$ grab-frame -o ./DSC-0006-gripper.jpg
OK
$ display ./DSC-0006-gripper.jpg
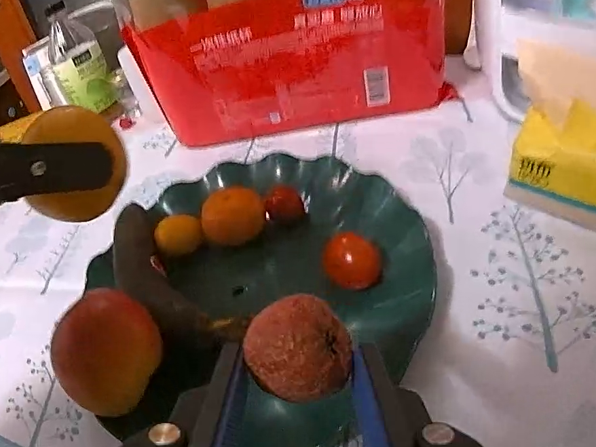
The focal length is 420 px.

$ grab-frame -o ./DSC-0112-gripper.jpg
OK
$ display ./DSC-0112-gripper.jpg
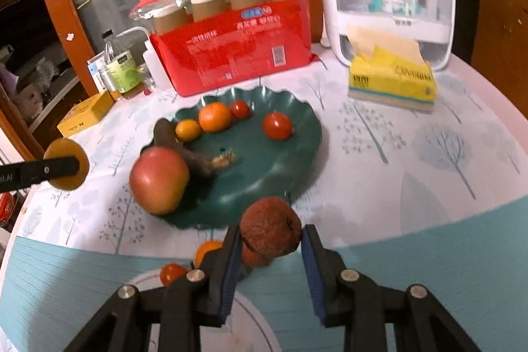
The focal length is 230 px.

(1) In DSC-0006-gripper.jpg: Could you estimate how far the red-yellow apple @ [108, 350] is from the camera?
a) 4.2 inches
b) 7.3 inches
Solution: b) 7.3 inches
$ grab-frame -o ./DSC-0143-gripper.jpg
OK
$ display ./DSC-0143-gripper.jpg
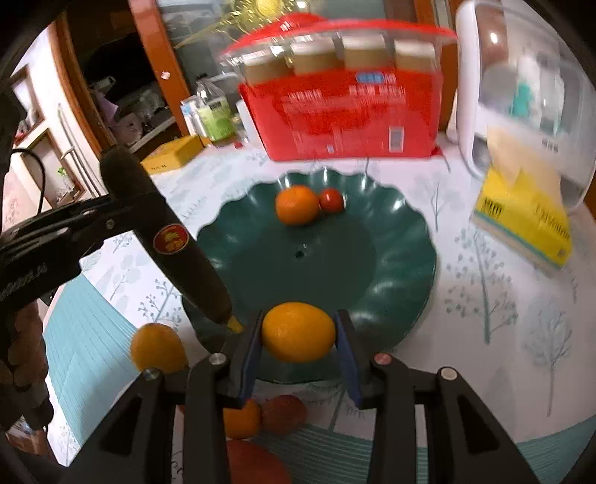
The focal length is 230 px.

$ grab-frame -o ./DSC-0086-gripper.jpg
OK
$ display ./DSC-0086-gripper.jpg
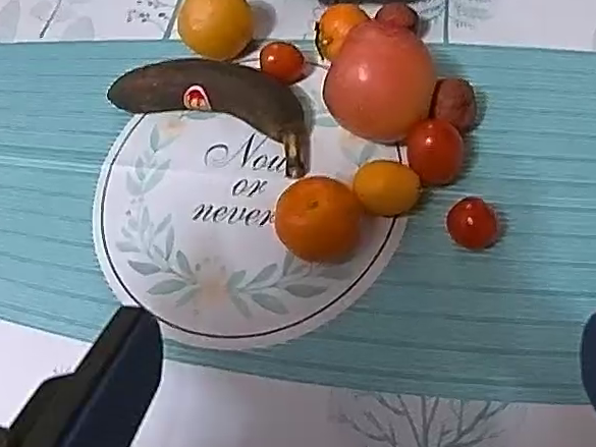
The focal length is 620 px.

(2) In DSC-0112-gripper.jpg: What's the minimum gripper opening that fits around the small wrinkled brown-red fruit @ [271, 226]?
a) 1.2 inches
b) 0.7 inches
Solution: a) 1.2 inches
